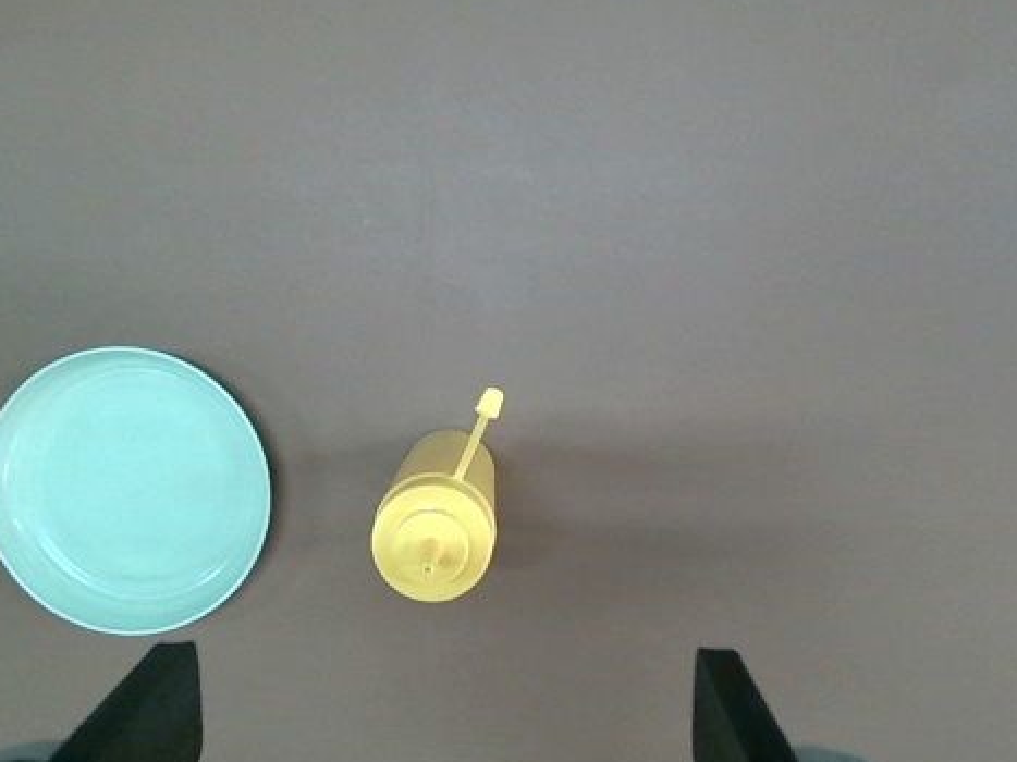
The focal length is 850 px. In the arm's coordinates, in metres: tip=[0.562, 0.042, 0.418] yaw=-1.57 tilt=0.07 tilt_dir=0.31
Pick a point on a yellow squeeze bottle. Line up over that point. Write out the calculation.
Yellow squeeze bottle: pixel (434, 521)
Where the gripper would land: (501, 416)
Gap right in the image ~ -0.030 m
Gap up in the image ~ -0.031 m
Image right, in the arm's axes = (cos(yaw), sin(yaw)) = (cos(-1.57), sin(-1.57)) = (0.001, -1.000)
Image up, in the arm's axes = (-sin(yaw), cos(yaw)) = (1.000, 0.001)
Move = gap right * image right + gap up * image up = -0.030 * (0.001, -1.000) + (-0.031) * (1.000, 0.001) = (-0.031, 0.030) m
New position = tip + move = (0.562, 0.042) + (-0.031, 0.030) = (0.531, 0.072) m
Distance to move = sqrt((-0.031)**2 + 0.030**2) = 0.043 m
Lined up to begin with (within 0.02 m)? 0.043 >= 0.02, so no
